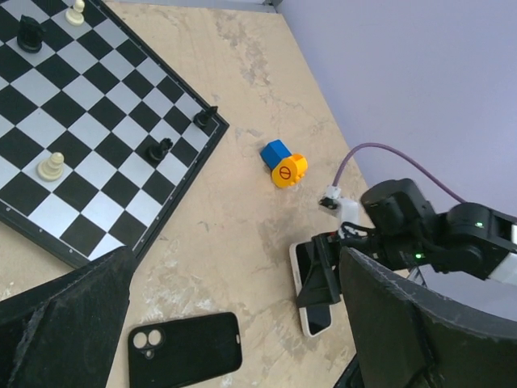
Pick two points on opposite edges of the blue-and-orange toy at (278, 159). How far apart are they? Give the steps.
Actual size: about 8.2 cm
Edge pixels: (266, 147), (299, 180)
Apparent size = sqrt((299 - 266)^2 + (180 - 147)^2) = 47 px
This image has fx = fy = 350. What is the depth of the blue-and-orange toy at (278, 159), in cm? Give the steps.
Distance = focal length * actual size / apparent size = 350 * 8.2 / 47 = 61.1 cm
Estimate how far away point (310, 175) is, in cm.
70.6
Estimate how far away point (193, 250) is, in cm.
47.8
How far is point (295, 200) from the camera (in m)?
0.649
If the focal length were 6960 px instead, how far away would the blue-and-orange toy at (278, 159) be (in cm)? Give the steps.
Distance = focal length * actual size / apparent size = 6960 * 8.2 / 47 = 1214.3 cm
